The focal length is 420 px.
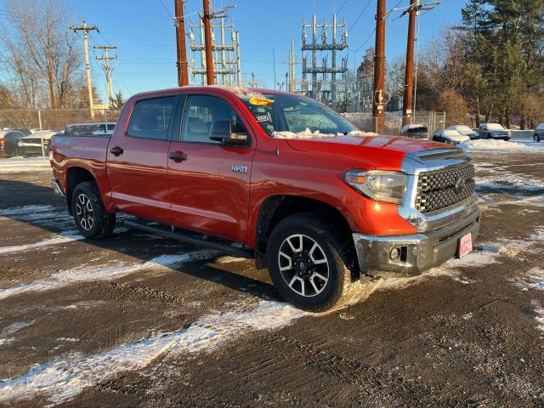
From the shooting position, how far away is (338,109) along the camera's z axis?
51.2 m

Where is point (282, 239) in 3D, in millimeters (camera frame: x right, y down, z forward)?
(92, 307, 3656)

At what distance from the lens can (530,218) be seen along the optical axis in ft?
22.8

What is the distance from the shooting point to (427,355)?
2973mm

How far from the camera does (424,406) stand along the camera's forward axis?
244 cm

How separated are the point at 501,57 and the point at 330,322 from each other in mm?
55675

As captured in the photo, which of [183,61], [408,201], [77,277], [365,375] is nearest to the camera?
[365,375]

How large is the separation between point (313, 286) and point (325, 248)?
40 cm

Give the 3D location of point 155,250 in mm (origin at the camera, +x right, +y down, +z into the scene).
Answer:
(-1540, 611, 5543)

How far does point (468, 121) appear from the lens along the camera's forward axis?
168 feet

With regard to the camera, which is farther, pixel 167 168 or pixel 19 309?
pixel 167 168

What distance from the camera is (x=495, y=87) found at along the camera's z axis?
49.2 m

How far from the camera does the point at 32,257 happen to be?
5285 millimetres

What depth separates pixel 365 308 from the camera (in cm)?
374

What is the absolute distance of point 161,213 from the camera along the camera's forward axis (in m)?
4.82

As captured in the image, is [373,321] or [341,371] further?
[373,321]

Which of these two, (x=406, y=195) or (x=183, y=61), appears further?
(x=183, y=61)

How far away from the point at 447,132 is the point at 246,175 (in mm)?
34352

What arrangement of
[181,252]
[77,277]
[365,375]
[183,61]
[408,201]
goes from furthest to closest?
1. [183,61]
2. [181,252]
3. [77,277]
4. [408,201]
5. [365,375]

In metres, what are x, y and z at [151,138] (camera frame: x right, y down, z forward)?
(-1.40, -0.77, 4.89)

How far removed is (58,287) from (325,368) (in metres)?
2.93

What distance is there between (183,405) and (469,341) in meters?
2.12

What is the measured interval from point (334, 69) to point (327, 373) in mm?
52546
